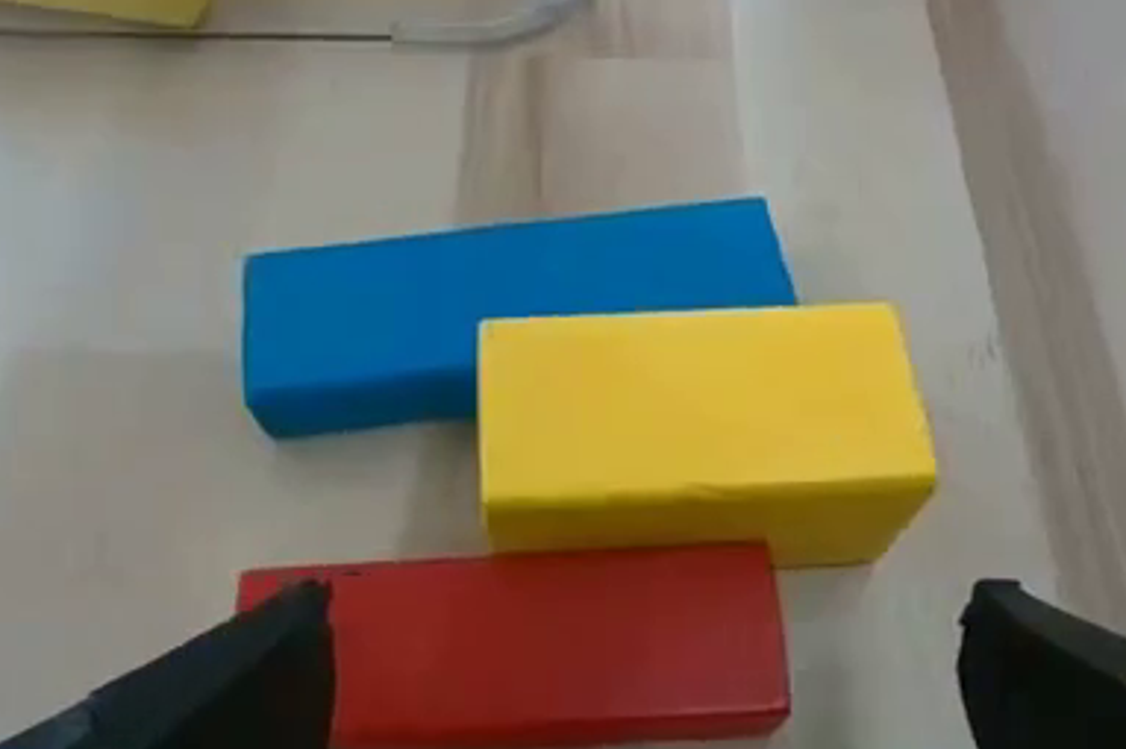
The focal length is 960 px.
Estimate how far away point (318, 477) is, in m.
0.157
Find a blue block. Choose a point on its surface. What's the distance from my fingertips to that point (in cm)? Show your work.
Where the fingertips would meet: pixel (655, 622), depth ~ 11.0 cm
Blue block: pixel (366, 312), depth ~ 15.4 cm
Forward = object depth - fingertip depth = 15.4 - 11.0 = 4.4 cm
Right of the fingertips ~ -4.2 cm
Down from the fingertips ~ -4.2 cm
Straight-line distance = sqrt(forward**2 + right**2 + down**2) = sqrt(4.4**2 + (-4.2)**2 + (-4.2)**2) = 7.4 cm
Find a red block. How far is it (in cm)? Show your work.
Position in the image: (530, 650)
Edges: (509, 555), (519, 746)
Size in the image = sqrt((519 - 509)**2 + (746 - 555)**2) = 191 px
Real size ~ 2.6 cm
Depth = focal length * real size / size in the image = 960 * 2.6 / 191 = 13.1 cm
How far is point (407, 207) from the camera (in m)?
0.184
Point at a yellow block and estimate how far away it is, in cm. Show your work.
Position in the image: (707, 427)
Edges: (480, 450), (927, 430)
Size in the image = sqrt((927 - 480)**2 + (450 - 430)**2) = 447 px
Real size ~ 6.0 cm
Depth = focal length * real size / size in the image = 960 * 6.0 / 447 = 12.9 cm
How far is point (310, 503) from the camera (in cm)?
15.5
